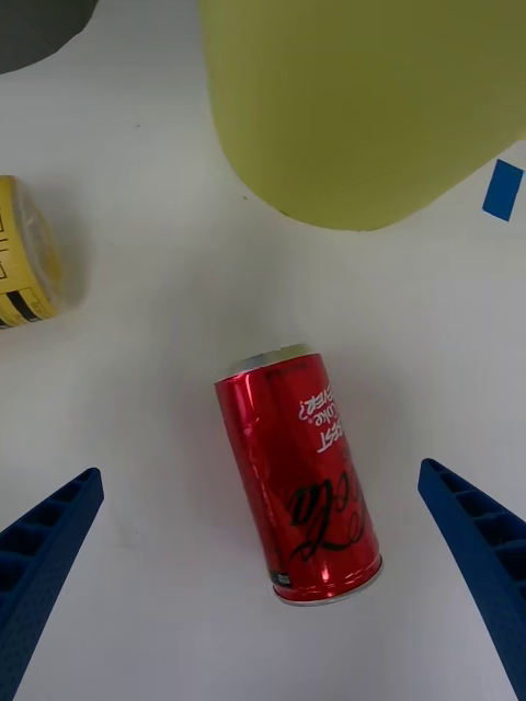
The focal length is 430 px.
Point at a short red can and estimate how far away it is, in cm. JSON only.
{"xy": [298, 472], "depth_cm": 17.7}
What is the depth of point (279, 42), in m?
0.129
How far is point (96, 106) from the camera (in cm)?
24.2
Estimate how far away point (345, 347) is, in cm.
24.1
